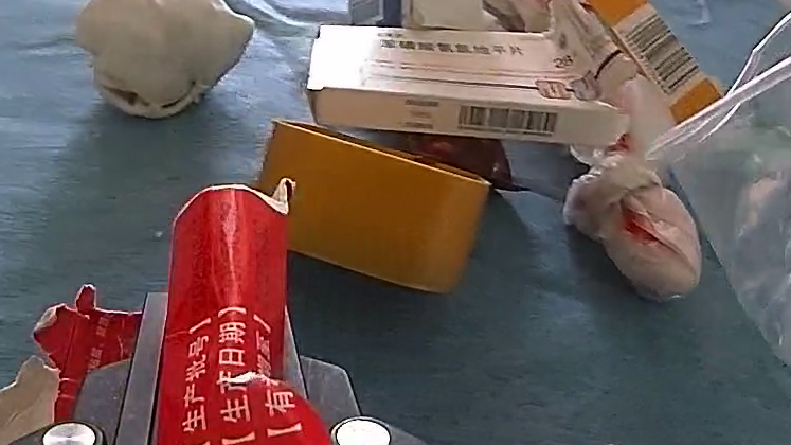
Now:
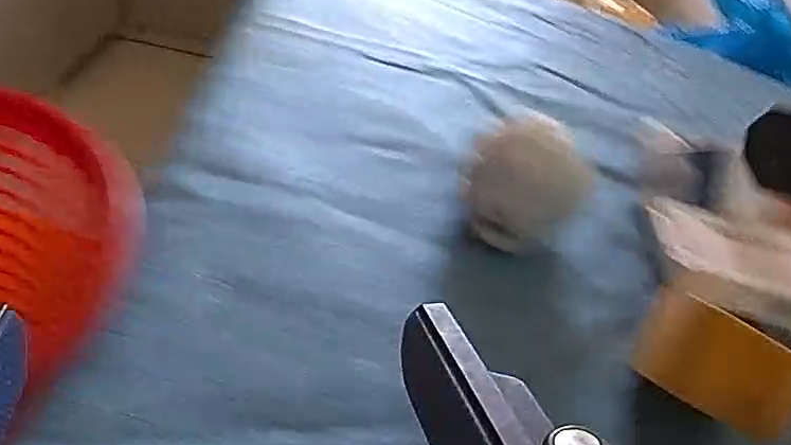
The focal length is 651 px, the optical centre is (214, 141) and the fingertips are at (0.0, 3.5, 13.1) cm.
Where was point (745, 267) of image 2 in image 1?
[435, 78]
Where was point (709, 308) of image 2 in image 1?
[295, 131]
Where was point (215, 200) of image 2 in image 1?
out of view
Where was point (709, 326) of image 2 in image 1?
[290, 152]
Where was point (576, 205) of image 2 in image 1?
[224, 53]
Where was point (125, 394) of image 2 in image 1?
out of view
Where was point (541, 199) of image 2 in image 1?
[152, 56]
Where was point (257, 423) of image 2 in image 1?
out of view
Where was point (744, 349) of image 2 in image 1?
[352, 171]
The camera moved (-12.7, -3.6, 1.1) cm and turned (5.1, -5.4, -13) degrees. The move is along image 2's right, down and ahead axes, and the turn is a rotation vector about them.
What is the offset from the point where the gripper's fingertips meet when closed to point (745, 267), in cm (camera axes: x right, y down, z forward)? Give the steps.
Match in image 1: (435, 78)
Lens distortion: too large to triangulate
Depth ≈ 19.7 cm
Right of the camera ≈ 21.8 cm
Down from the camera ≈ 5.2 cm
From the fingertips = (right, down, depth) - fingertips = (21.8, 5.2, 19.7) - (0.0, 3.5, 13.1) = (21.8, 1.7, 6.6) cm
Would closing now pinch that exact spot? no
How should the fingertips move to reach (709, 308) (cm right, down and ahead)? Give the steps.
Match in image 1: (295, 131)
Lens distortion: too large to triangulate
Depth ≈ 15.6 cm
Right of the camera ≈ 15.6 cm
Down from the camera ≈ 5.3 cm
From the fingertips = (right, down, depth) - fingertips = (15.6, 5.3, 15.6) - (0.0, 3.5, 13.1) = (15.6, 1.8, 2.5) cm
Would closing now pinch that exact spot? no
